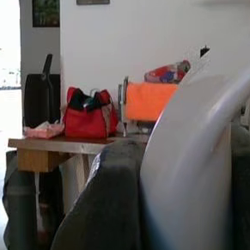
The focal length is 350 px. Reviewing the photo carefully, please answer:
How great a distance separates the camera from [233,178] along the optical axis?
0.068 m

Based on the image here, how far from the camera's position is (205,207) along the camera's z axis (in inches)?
2.54

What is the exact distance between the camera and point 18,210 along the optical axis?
1183 mm

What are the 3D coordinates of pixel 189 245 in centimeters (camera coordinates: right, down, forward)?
(1.2, 2.3, 6.6)

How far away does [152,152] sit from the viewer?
0.072 metres

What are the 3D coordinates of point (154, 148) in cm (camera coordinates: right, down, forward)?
(0.6, 0.5, 7.2)

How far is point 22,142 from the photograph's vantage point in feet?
3.486

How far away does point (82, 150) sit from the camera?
1079 mm

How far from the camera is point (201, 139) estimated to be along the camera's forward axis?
0.206 feet

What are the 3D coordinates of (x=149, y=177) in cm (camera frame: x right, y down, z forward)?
(0.5, 1.1, 7.1)

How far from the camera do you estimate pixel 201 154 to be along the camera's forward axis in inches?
2.47

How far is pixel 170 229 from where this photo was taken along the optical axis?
0.066 metres
